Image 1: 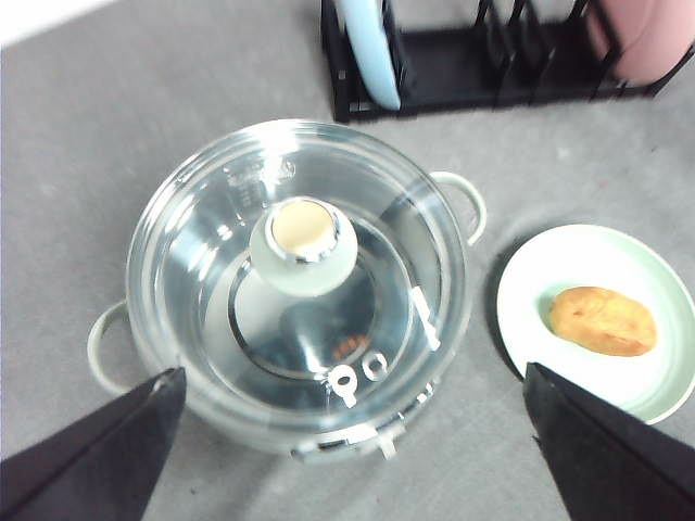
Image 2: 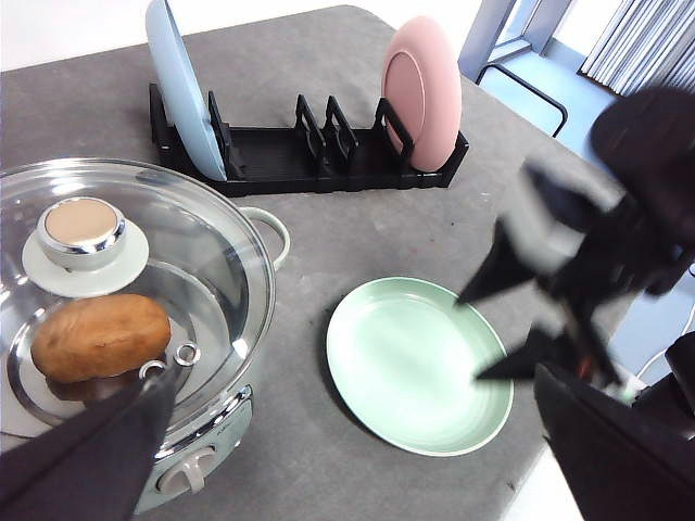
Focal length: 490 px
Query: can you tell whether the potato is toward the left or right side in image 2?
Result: left
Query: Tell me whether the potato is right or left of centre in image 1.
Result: right
